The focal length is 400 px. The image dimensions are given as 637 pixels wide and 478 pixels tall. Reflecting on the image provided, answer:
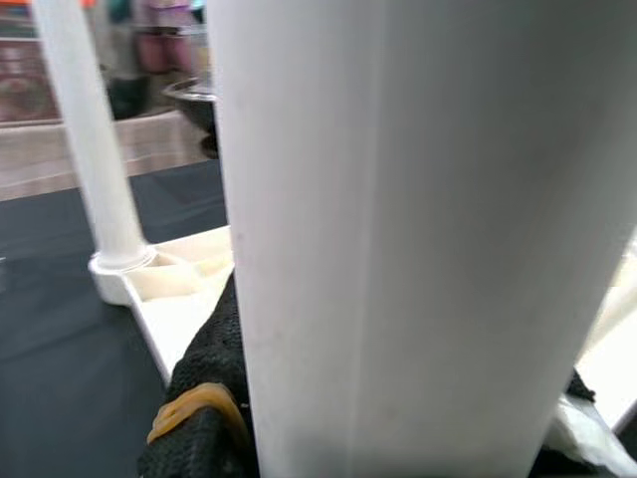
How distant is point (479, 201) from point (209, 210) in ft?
1.259

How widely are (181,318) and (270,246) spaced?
22.5cm

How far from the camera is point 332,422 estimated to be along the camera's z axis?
0.062 m

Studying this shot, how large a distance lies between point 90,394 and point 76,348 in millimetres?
41

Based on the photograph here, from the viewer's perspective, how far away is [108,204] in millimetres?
280

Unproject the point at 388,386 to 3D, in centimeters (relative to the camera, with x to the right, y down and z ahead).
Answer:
(1.0, 2.2, 5.8)

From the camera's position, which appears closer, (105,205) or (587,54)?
(587,54)

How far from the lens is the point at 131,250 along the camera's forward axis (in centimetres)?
28.0

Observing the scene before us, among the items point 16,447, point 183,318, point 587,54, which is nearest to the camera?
point 587,54

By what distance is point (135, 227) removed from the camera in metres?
0.291

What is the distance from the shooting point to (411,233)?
0.172 feet

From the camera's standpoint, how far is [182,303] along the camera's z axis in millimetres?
273

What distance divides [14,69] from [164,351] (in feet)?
3.105

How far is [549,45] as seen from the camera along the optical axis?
0.047 m

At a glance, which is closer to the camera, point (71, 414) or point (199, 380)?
point (199, 380)

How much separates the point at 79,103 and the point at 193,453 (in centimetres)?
25.8

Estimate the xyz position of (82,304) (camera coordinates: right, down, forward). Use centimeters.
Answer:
(-16.7, 4.9, 27.8)

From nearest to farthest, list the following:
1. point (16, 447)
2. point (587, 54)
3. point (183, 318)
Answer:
point (587, 54), point (16, 447), point (183, 318)

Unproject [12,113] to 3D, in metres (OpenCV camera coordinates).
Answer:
(-0.675, -0.263, 0.873)

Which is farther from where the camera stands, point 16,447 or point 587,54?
point 16,447

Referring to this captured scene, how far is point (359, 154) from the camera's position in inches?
2.00

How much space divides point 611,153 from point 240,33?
50mm

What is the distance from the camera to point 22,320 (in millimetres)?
261
